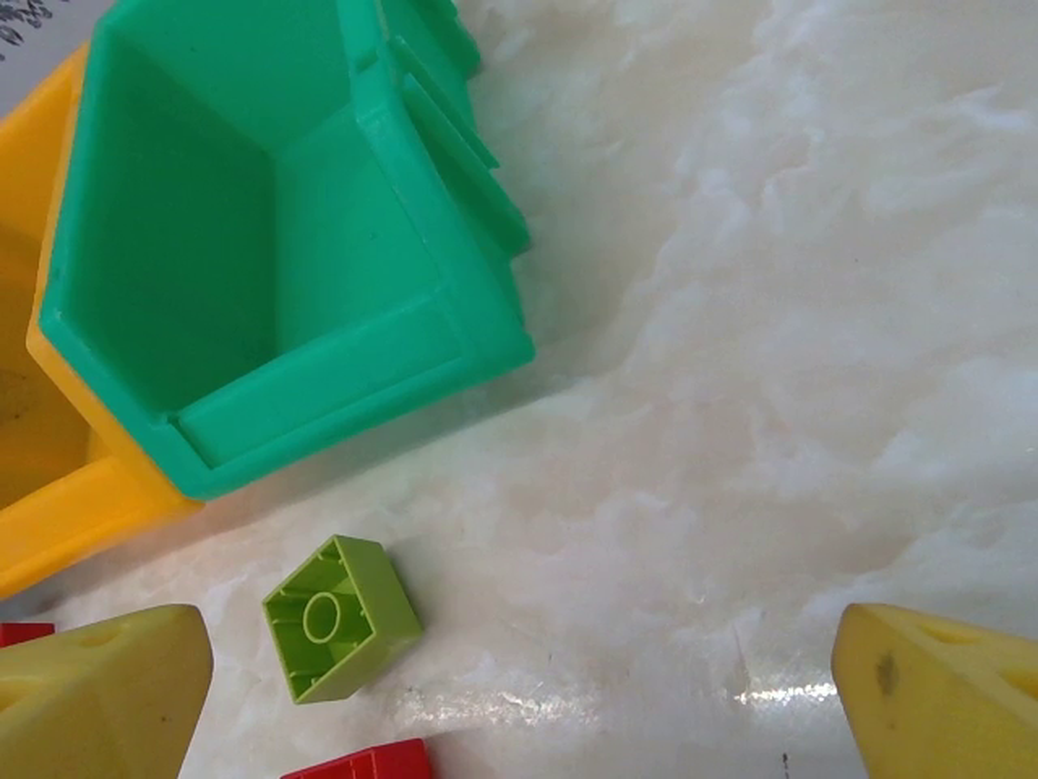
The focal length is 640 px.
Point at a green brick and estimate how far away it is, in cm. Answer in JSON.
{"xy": [343, 617], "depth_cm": 16.7}
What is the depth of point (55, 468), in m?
0.27
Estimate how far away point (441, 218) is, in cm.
14.4
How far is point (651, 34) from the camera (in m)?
0.21
